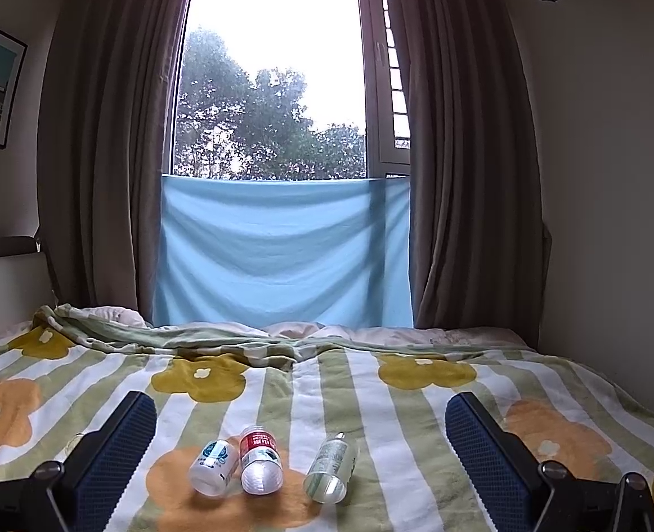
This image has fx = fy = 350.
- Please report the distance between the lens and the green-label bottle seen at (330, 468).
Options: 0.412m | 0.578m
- 0.412m
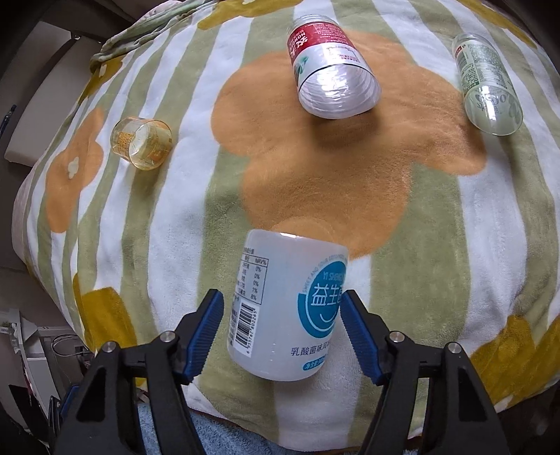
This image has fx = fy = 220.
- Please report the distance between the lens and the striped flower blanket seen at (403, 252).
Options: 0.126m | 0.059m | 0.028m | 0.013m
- 0.126m
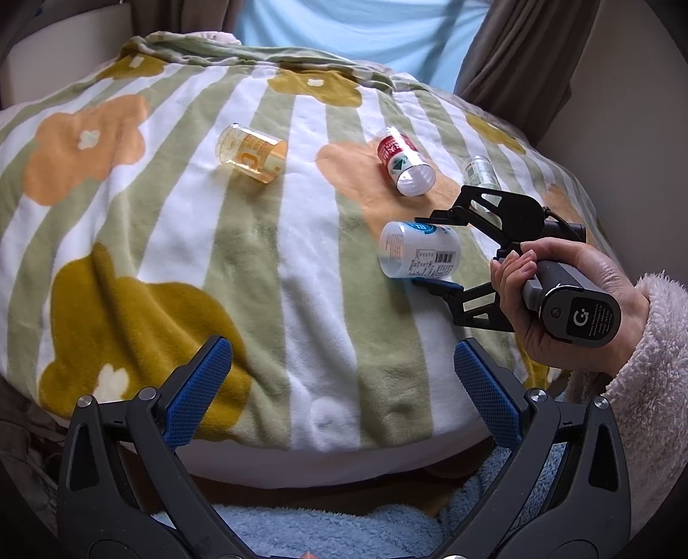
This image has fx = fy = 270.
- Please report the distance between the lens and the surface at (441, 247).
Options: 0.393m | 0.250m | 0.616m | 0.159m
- 0.250m
